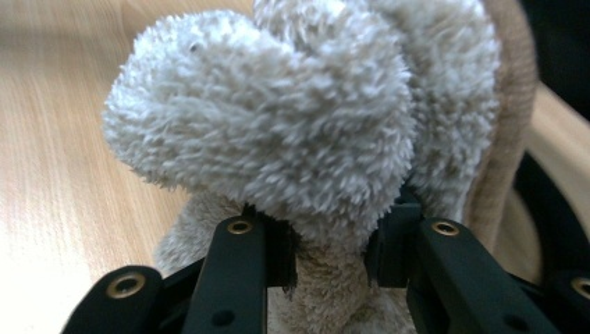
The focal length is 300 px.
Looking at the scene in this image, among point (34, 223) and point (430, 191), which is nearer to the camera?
point (430, 191)

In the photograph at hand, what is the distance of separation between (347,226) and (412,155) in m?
0.029

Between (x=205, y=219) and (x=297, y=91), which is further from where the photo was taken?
(x=205, y=219)

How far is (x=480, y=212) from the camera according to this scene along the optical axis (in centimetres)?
10.0

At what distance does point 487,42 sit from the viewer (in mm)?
77

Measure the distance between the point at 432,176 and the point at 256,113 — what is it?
0.055 m

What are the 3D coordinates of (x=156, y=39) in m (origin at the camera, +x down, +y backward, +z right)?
(-0.034, -0.080, -0.037)

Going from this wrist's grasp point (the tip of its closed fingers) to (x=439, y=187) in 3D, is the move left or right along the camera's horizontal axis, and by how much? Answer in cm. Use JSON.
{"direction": "right", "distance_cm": 3.4}

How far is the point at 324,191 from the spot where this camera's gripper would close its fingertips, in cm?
3.7

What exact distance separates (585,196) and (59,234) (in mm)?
430

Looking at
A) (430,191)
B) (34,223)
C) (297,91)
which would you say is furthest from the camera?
(34,223)

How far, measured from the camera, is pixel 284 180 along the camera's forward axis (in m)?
0.074

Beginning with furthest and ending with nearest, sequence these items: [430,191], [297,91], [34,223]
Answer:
[34,223], [430,191], [297,91]

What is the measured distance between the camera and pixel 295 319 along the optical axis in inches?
3.77

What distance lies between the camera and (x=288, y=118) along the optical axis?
0.229 feet

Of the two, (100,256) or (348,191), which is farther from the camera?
(100,256)

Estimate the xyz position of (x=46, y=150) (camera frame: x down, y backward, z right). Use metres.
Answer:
(-0.009, -0.170, -0.141)

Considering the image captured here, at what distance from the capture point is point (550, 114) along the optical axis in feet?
1.229

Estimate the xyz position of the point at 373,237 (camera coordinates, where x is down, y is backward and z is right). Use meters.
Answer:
(0.020, -0.084, 0.022)

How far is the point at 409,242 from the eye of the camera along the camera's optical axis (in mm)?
78

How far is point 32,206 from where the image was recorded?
0.501ft

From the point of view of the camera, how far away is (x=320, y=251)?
0.086 m

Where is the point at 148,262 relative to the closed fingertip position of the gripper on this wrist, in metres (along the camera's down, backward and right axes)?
(0.042, -0.041, -0.083)

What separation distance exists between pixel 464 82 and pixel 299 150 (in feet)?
0.155

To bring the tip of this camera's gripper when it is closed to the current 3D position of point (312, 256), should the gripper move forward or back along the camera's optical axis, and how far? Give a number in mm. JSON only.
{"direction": "back", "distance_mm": 24}

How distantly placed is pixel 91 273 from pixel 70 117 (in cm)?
10.1

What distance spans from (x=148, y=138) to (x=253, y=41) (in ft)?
0.119
